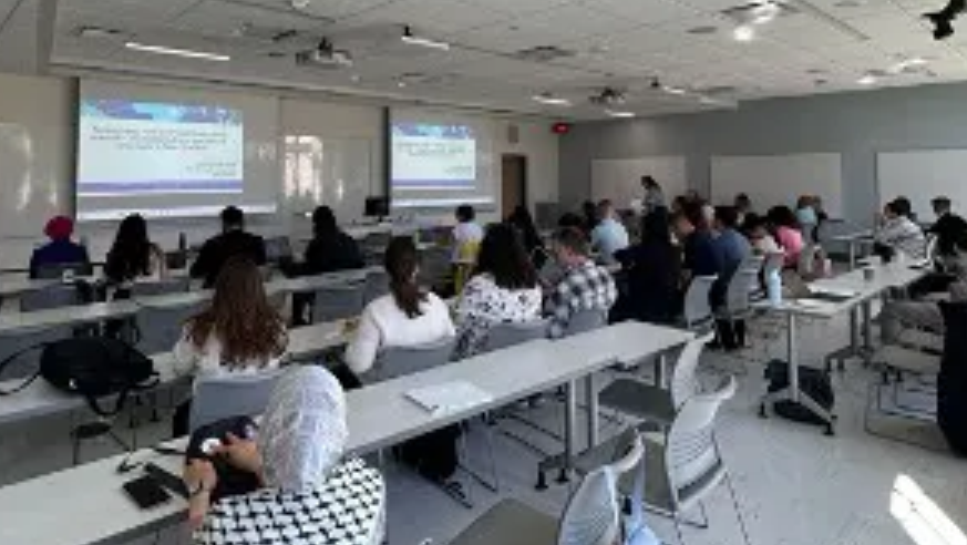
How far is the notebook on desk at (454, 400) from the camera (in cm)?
250.0
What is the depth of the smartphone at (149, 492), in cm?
172.6
